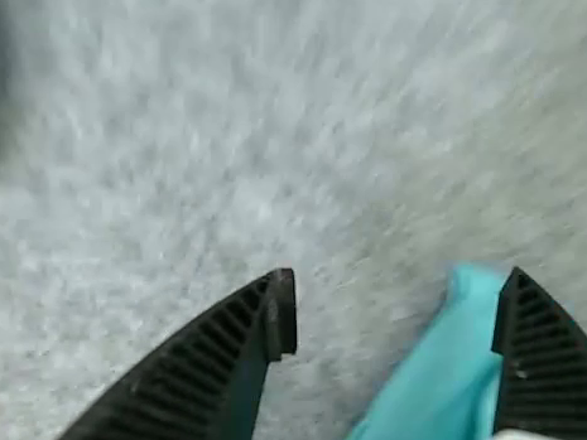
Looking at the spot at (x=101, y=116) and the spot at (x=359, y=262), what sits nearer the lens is the spot at (x=101, y=116).
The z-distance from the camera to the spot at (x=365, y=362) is 180 mm.
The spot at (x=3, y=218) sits 151 mm from the camera.
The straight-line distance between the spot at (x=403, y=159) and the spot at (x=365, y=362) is 65 mm.
